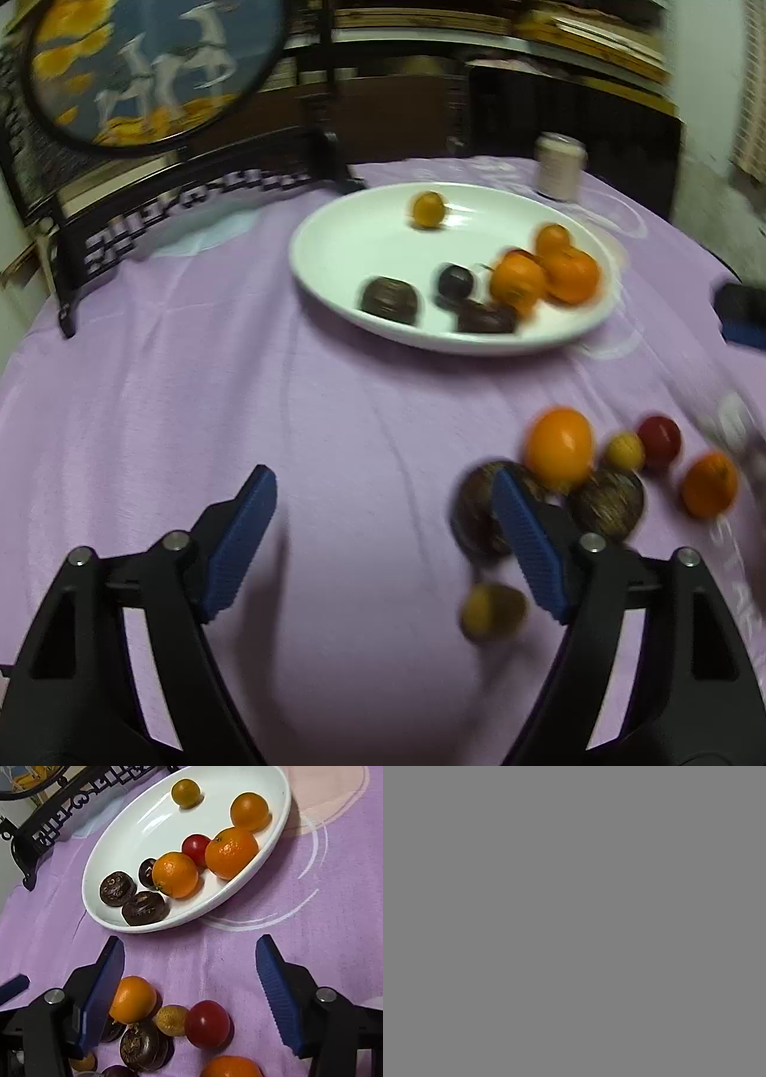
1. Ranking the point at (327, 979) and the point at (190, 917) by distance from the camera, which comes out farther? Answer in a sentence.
As for the point at (327, 979) and the point at (190, 917), the farther away is the point at (190, 917).
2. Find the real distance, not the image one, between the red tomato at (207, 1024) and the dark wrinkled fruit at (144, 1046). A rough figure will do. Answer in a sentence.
The real-world distance between the red tomato at (207, 1024) and the dark wrinkled fruit at (144, 1046) is approximately 0.05 meters.
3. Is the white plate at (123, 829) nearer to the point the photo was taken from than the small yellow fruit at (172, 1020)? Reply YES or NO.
NO.
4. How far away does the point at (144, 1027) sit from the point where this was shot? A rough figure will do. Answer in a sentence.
The z-distance from the camera to the point at (144, 1027) is 0.19 meters.
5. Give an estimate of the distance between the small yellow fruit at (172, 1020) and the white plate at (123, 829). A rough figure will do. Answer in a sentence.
The real-world distance between the small yellow fruit at (172, 1020) and the white plate at (123, 829) is approximately 0.28 meters.
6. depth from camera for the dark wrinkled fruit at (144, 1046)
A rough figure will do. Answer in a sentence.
The distance from the camera to the dark wrinkled fruit at (144, 1046) comes out to 0.18 meters.
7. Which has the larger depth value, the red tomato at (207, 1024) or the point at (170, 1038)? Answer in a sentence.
Of the red tomato at (207, 1024) and the point at (170, 1038), the one with the larger depth is the point at (170, 1038).
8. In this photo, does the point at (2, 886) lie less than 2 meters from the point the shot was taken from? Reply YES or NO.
YES.
